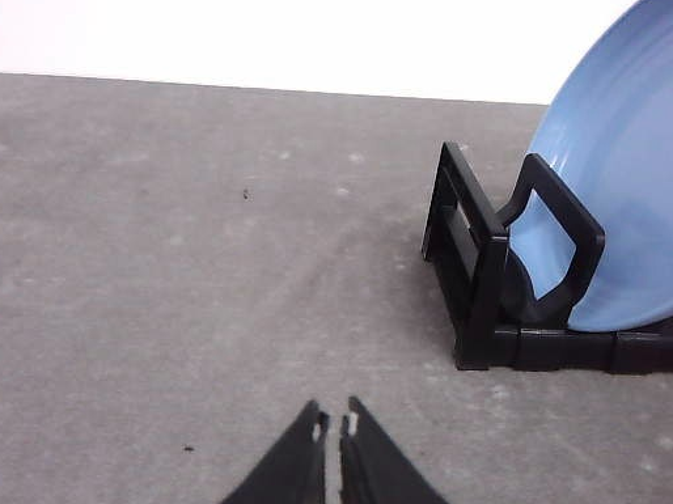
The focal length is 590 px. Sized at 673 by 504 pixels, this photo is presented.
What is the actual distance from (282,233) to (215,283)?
7.6 cm

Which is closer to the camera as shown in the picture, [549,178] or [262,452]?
[262,452]

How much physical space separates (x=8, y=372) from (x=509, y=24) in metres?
0.624

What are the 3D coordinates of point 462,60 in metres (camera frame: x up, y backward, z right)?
(0.224, -0.710, 0.148)

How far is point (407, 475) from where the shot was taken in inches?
3.61

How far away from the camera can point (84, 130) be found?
0.562 metres

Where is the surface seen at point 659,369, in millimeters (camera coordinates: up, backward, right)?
(-63, -317, 172)

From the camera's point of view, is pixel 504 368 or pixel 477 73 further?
pixel 477 73

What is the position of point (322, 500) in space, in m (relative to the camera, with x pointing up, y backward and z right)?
(-0.045, -0.107, -0.003)

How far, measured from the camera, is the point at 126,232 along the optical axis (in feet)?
1.328

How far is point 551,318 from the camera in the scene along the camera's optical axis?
1.003 ft

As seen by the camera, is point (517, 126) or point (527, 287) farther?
point (517, 126)

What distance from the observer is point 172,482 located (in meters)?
0.237

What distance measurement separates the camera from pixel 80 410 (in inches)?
10.50

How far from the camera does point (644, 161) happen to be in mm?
337

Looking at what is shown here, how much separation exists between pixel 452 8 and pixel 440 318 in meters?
0.461

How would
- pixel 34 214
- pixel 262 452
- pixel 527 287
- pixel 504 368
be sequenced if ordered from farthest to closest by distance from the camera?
pixel 34 214 > pixel 527 287 > pixel 504 368 > pixel 262 452

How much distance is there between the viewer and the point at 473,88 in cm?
72.8

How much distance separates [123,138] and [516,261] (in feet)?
1.235

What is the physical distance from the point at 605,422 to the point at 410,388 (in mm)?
94

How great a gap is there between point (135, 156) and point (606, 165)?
1.217ft

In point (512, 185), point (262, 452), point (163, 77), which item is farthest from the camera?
point (163, 77)

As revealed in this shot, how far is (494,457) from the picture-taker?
0.855 feet
